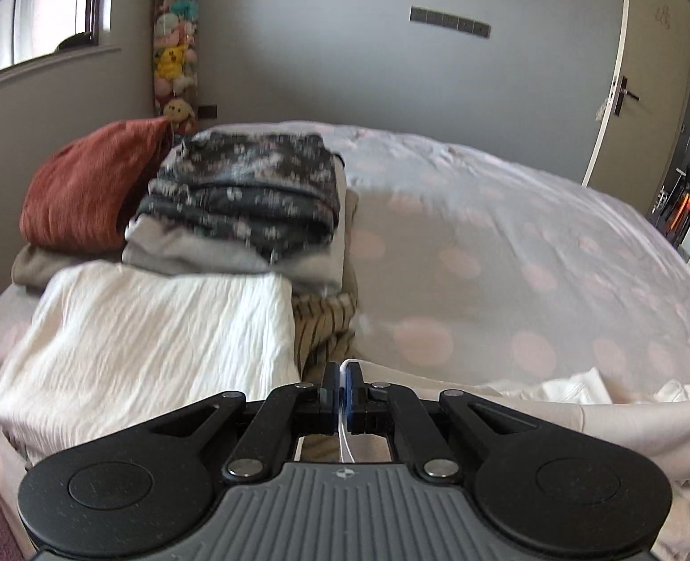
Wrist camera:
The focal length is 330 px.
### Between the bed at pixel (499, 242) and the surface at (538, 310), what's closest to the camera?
the surface at (538, 310)

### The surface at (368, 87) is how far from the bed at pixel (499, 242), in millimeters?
1426 mm

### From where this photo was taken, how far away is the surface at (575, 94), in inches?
52.4 in

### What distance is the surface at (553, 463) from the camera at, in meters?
0.053 m

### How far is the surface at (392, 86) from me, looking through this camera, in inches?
61.7 in

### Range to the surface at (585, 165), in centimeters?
154.9 cm

